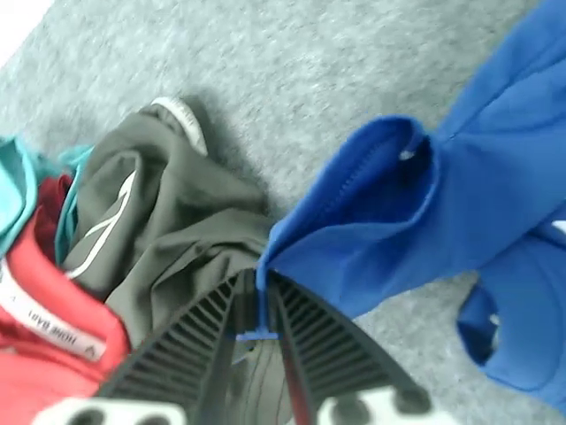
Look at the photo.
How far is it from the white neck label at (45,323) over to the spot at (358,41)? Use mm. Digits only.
200

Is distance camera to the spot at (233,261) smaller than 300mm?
yes

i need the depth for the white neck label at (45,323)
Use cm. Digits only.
17.6

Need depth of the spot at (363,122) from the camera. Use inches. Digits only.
8.0

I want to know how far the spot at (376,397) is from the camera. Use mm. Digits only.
78

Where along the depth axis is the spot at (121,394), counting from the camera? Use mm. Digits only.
80

